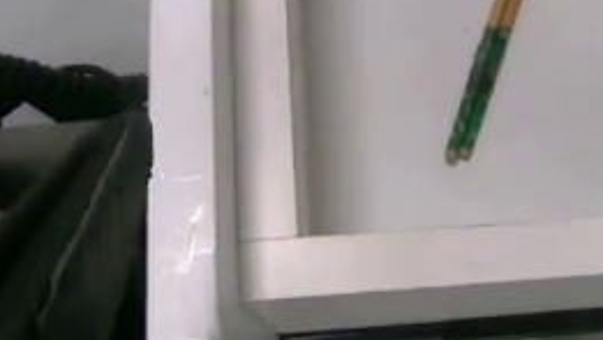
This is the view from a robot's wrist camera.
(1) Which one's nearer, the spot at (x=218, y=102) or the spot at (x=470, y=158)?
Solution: spot at (x=218, y=102)
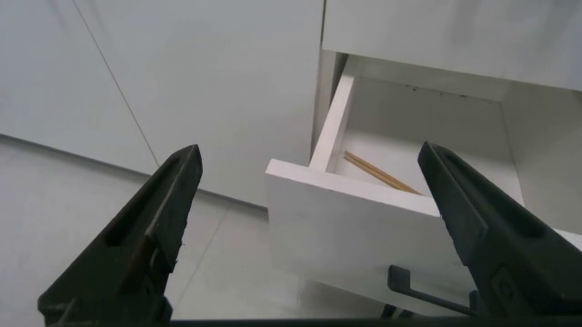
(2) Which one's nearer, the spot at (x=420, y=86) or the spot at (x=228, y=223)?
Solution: spot at (x=420, y=86)
